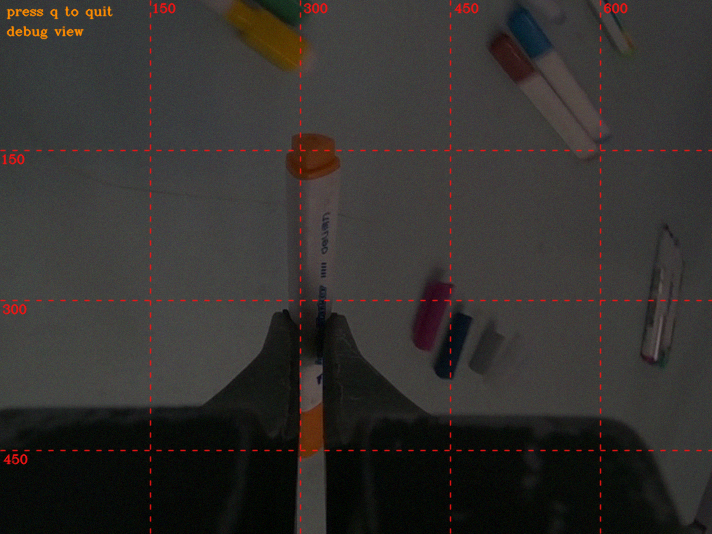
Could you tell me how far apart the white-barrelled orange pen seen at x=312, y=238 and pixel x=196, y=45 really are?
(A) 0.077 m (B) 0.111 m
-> (B)
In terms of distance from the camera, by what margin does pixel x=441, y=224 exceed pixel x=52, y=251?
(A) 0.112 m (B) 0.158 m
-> (A)
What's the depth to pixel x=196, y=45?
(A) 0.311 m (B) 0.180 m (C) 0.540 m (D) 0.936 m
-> (B)
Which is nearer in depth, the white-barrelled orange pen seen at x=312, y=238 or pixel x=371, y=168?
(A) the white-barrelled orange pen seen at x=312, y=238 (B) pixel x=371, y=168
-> (A)
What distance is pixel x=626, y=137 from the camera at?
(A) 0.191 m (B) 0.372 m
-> (B)
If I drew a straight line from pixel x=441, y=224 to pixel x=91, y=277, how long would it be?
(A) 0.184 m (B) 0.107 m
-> (A)
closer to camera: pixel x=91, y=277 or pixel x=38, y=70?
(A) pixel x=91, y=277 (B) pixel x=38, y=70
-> (B)
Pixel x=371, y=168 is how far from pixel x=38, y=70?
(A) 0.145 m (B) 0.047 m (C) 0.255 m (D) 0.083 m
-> (A)
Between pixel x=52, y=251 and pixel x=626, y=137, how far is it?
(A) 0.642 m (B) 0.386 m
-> (B)
